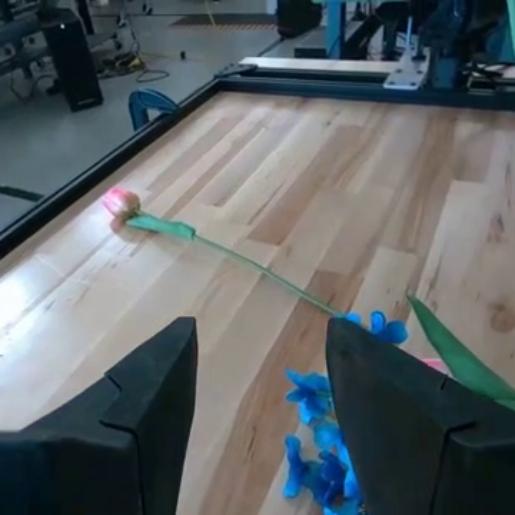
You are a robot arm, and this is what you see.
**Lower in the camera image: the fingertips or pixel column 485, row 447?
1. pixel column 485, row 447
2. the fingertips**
1. pixel column 485, row 447

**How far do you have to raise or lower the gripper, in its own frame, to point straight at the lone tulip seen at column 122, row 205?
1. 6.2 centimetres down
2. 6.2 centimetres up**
1. 6.2 centimetres down

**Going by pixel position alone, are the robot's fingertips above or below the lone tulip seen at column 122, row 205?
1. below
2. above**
1. below

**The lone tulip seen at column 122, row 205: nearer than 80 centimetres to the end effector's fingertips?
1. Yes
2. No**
1. Yes

